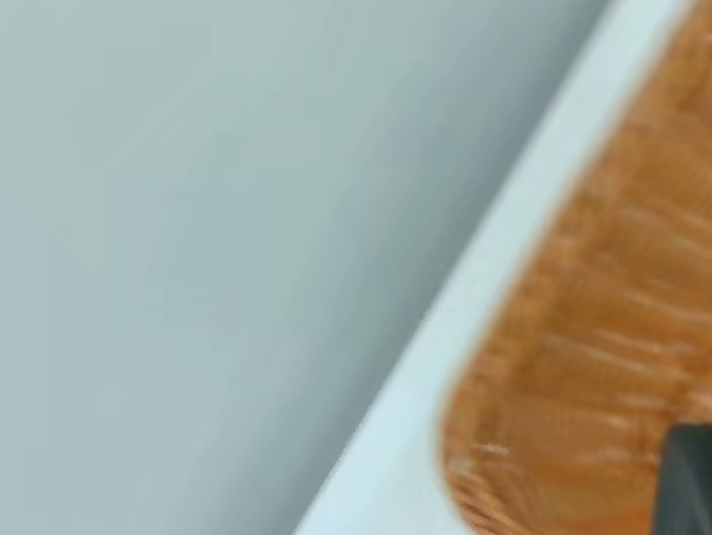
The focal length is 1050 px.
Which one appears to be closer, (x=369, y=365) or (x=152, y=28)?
(x=152, y=28)

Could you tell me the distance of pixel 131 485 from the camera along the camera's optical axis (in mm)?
681

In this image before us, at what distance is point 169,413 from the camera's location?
26.71 inches

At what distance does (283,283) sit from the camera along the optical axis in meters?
0.695

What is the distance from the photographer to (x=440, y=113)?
724mm

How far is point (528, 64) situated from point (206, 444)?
344 mm

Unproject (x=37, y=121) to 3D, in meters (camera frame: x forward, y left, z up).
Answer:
(0.561, 0.170, 0.078)

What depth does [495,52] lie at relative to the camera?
2.405 ft

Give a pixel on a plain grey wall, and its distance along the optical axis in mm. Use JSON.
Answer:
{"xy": [83, 182], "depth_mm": 587}

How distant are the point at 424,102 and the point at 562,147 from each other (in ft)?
0.333

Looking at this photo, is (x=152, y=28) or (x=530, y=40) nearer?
(x=152, y=28)

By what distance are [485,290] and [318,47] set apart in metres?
0.185

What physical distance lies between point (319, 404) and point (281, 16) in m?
0.280

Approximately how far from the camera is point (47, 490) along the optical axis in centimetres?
64.4

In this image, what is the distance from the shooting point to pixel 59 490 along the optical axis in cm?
64.9

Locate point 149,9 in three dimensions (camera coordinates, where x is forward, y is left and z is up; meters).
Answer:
(0.577, 0.113, 0.141)

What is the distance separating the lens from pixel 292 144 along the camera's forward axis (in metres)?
0.662

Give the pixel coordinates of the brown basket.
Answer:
[666, 321]
